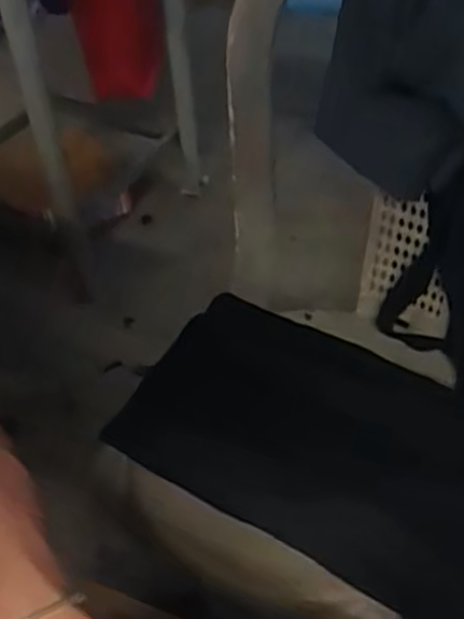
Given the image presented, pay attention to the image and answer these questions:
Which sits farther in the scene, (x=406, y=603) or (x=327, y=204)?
(x=327, y=204)

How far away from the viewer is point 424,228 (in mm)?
821

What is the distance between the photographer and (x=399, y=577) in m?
0.66

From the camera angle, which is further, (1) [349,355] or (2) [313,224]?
(2) [313,224]

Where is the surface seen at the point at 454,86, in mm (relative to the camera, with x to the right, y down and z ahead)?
(248, -247, 824)

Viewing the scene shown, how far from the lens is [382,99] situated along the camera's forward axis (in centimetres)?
79.3

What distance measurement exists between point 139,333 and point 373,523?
3.750 feet

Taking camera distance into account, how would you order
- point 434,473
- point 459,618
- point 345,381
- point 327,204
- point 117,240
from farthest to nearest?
1. point 117,240
2. point 327,204
3. point 345,381
4. point 434,473
5. point 459,618

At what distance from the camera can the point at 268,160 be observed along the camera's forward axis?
2.847ft

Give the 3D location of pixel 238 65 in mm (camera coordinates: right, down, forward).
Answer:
(8, -262, 814)

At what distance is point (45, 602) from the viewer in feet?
1.14

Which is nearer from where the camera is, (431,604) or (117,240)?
(431,604)

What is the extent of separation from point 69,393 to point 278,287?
0.58 meters

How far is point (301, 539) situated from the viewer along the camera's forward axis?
0.68 m

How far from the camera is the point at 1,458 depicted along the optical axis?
0.40 m

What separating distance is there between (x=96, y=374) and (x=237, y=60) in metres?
0.90

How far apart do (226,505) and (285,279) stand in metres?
1.13

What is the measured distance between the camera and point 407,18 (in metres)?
0.80

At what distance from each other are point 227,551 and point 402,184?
17.07 inches

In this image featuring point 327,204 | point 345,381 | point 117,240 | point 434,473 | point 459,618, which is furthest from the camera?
point 117,240

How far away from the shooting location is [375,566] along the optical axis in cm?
66.3

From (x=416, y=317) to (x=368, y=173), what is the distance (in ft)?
0.61

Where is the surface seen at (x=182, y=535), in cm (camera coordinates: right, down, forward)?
(-4.8, 22.0, 70.5)
